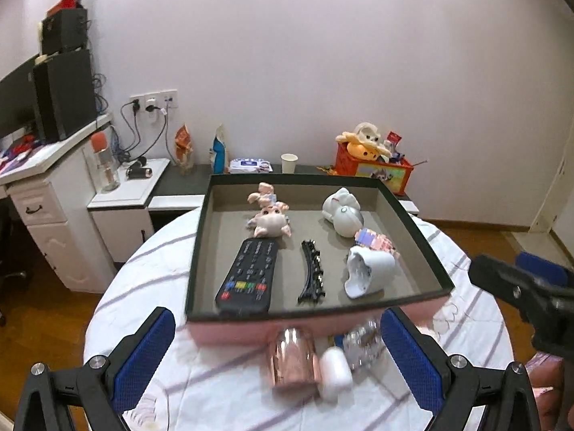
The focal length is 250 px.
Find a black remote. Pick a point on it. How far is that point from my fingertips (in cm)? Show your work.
Where the fingertips would meet: at (275, 301), depth ≈ 13.1 cm
Black remote: at (244, 293), depth ≈ 20.1 cm
Forward = object depth − fingertip depth = 20.1 − 13.1 = 7.0 cm
Right of the fingertips ≈ -2.5 cm
Down from the fingertips ≈ 1.2 cm
Total distance = √(forward² + right² + down²) = √(7.0² + (-2.5)² + 1.2²) = 7.5 cm
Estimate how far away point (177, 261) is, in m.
0.300
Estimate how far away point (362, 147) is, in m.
0.918
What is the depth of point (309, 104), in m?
1.023
